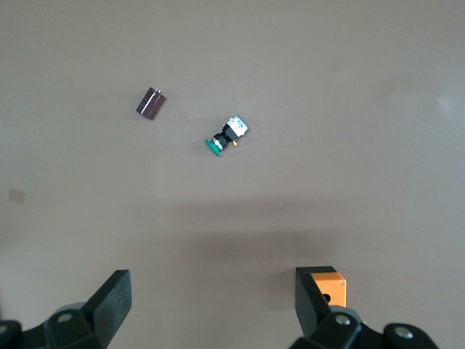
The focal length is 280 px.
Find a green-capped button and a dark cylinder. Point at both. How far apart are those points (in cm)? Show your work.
Green-capped button: at (224, 135), depth ~ 51.4 cm
Dark cylinder: at (150, 105), depth ~ 50.7 cm
Offset in the image plane ~ 14.5 cm
Depth offset = 51.4 - 50.7 = 0.7 cm
Total distance = sqrt(offset in the image plane**2 + depth offset**2) = sqrt(14.5**2 + 0.7**2) = 14.5 cm
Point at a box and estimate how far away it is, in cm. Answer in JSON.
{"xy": [330, 287], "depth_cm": 50.3}
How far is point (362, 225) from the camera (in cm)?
55.6
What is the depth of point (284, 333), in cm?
57.2
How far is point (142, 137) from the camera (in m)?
0.534
